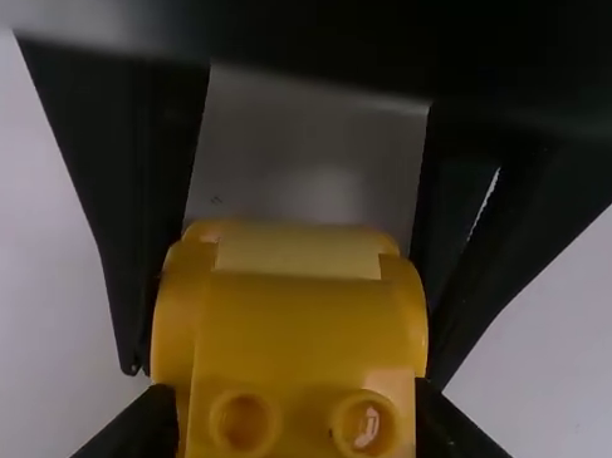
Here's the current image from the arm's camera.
What's the distance from my viewpoint to the yellow taxi at (302, 341)? Answer: about 7.9 centimeters
Check whether the point at (522, 237) lies at a greater depth than the point at (9, 106). Answer yes or no. Answer: no
Could you tell me how far apart the yellow taxi at (302, 341) and the point at (437, 384) really are? Answer: about 4.0 centimeters
Which is nearer to us in this shot, the point at (527, 375) or the point at (434, 200)? Answer: the point at (434, 200)
The point at (297, 144) closer than 20 centimeters to the lens? Answer yes or no. Answer: yes
Give me the range from the camera to the point at (446, 433). Answer: about 7.1 centimeters
